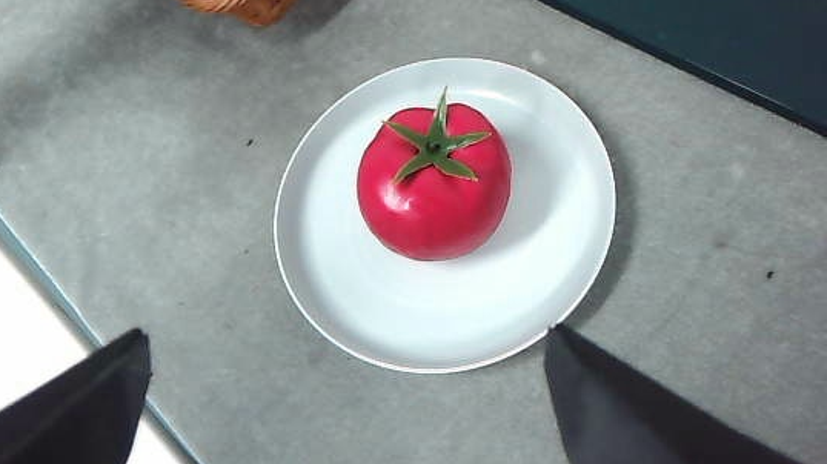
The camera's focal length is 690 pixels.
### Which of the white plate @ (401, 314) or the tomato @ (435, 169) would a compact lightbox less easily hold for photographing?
the white plate

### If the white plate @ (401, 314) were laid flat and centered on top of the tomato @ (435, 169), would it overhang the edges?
yes

